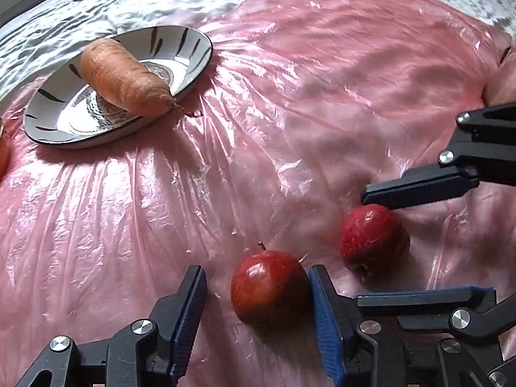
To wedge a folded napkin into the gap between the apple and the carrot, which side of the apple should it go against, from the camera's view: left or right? left
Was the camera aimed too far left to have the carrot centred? no
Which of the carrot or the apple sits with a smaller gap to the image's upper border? the carrot
